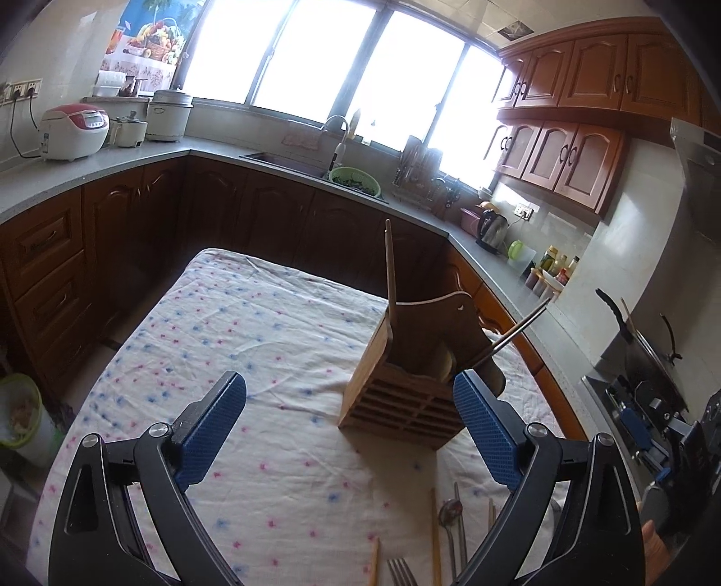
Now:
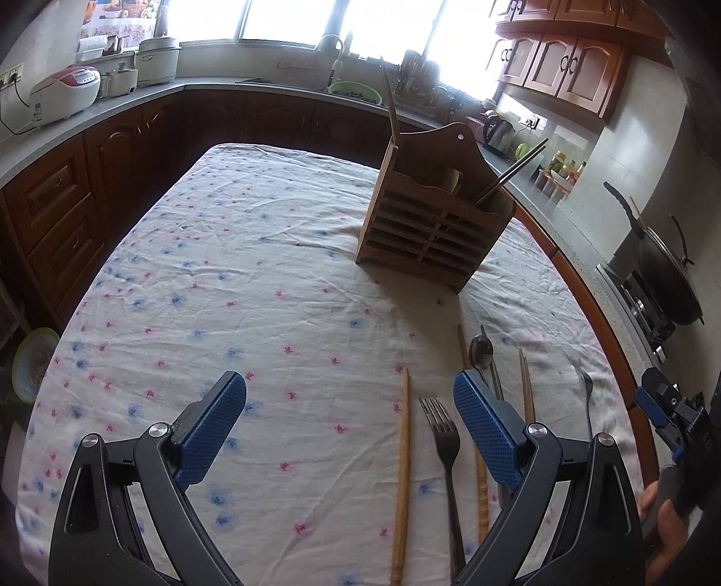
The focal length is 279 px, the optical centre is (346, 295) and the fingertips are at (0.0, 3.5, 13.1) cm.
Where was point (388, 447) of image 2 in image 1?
out of view
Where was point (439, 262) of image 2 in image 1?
[420, 431]
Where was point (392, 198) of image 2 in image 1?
[381, 385]
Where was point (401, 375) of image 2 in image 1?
[372, 542]
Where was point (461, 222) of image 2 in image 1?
[446, 403]
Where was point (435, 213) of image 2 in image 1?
[422, 397]
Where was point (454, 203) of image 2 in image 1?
[442, 389]
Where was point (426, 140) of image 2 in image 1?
[423, 311]
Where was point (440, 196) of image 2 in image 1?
[430, 385]
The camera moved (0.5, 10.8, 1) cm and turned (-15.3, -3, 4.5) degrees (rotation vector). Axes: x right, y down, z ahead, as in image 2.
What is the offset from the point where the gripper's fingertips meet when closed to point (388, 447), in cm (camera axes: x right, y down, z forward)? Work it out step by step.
Match in image 1: out of view, so can't triangulate
Depth by eye: about 18.3 cm
Right of the camera: about 3.1 cm
Down from the camera: about 11.2 cm
Offset = (right, down, depth) - fingertips = (3.1, 11.2, 18.3) - (0.0, 3.5, 13.1) = (3.1, 7.7, 5.2) cm
Between the fingers? no
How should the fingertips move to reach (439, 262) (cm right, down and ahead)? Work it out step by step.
Match in image 1: (420, 431)
Lens distortion: too large to triangulate
Depth by eye: about 31.0 cm
Right of the camera: about 10.8 cm
Down from the camera: about -3.9 cm
Offset = (right, down, depth) - fingertips = (10.8, -3.9, 31.0) - (0.0, 3.5, 13.1) = (10.8, -7.4, 17.9) cm
Between the fingers? no
